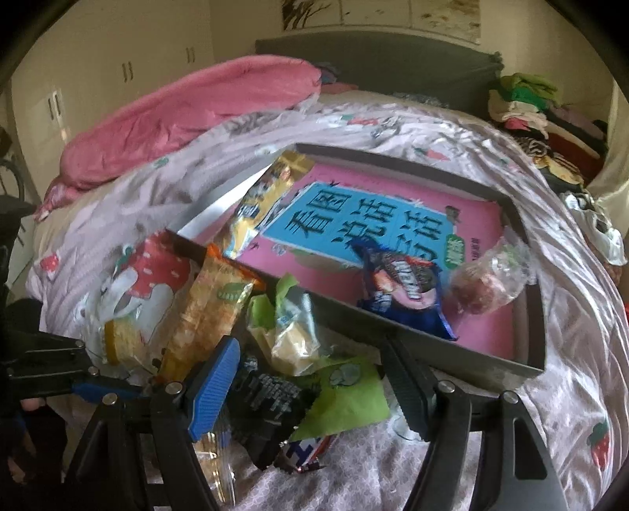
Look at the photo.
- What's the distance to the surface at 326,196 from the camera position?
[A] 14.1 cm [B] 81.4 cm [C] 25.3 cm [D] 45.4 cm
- C
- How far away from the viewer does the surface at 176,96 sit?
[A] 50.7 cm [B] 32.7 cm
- A
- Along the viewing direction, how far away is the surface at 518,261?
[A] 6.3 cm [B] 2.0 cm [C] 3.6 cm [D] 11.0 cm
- D
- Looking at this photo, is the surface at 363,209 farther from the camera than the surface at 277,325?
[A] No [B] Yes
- B
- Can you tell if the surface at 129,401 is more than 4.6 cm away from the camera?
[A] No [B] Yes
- B
